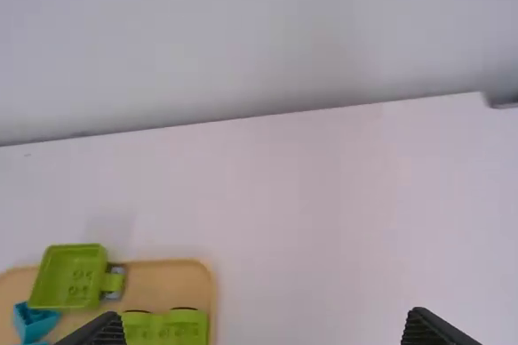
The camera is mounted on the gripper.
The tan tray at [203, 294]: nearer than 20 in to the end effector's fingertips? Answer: yes
